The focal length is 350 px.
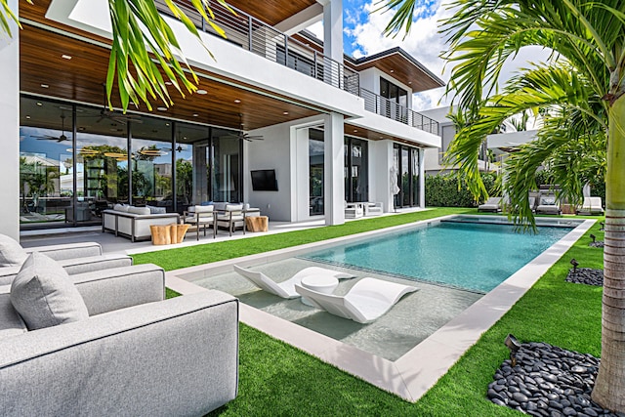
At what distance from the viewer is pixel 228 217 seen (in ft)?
31.0

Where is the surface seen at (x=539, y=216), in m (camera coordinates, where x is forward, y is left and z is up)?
(14.36, -9.39, -0.32)

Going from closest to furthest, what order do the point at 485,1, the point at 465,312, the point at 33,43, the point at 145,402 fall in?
the point at 145,402
the point at 485,1
the point at 465,312
the point at 33,43

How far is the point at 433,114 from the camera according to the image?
93.9ft

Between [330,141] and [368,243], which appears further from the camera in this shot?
[330,141]

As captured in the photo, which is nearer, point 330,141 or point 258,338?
point 258,338

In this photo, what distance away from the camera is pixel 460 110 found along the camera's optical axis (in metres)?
2.97

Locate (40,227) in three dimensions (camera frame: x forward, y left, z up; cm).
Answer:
(980, 768, -52)

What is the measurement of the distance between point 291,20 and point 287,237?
8031 mm

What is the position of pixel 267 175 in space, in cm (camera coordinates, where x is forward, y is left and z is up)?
(1335, 175, 128)

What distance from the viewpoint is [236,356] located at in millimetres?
1998

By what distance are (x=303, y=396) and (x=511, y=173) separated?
125 inches

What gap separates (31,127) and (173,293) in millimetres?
8964

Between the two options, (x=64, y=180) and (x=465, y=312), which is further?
(x=64, y=180)

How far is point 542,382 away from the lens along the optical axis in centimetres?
221

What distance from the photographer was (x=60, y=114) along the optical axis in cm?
978

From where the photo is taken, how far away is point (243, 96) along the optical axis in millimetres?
8914

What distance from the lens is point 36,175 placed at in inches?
384

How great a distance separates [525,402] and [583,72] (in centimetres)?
208

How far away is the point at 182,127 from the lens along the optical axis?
479 inches

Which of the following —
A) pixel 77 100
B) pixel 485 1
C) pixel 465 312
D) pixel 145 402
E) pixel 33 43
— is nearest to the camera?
pixel 145 402

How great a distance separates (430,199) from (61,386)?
889 inches

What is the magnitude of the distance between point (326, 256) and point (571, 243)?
17.0 feet
